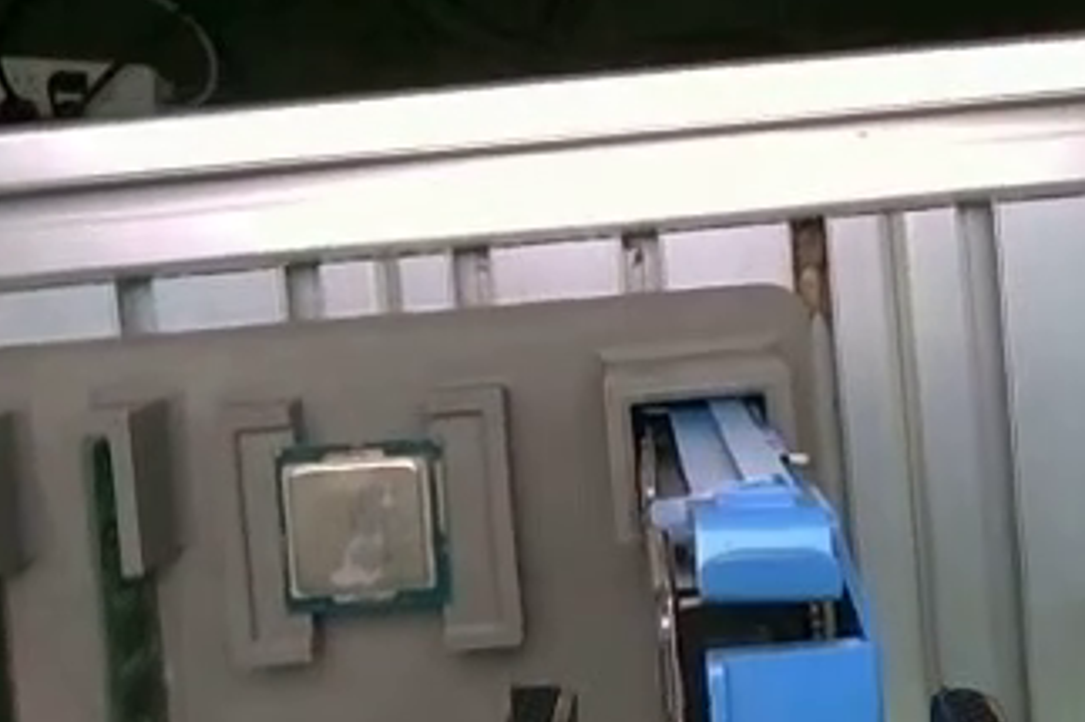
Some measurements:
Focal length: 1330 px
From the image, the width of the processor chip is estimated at 3 centimeters.
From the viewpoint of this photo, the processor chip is 30 centimeters away.
